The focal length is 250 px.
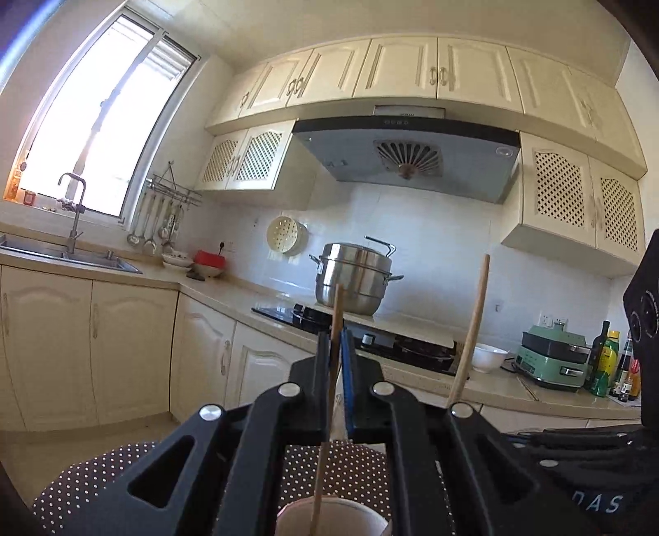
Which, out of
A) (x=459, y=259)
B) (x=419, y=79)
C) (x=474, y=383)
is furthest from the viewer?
(x=459, y=259)

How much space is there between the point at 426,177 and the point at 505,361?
911 mm

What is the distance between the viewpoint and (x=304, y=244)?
144.9 cm

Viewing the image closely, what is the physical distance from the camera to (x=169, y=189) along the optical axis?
131.2 centimetres

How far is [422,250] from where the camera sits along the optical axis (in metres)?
1.172

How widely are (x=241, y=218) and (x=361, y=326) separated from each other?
1248 mm

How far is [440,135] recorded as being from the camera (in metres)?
0.723

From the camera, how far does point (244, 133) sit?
136.6 centimetres

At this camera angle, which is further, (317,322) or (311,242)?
(311,242)

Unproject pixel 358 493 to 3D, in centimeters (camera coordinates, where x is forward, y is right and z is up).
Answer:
(24.2, 3.5, -28.5)

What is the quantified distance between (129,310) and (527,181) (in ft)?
5.422

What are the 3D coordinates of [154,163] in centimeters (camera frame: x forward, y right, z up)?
(117.1, -109.9, 70.0)

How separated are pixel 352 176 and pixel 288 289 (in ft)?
2.415

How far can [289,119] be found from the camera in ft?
3.958

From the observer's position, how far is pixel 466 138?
0.676 m

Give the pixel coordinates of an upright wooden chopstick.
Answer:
(335, 330)

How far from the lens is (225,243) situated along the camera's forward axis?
1.721 m

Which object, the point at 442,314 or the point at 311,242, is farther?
the point at 311,242
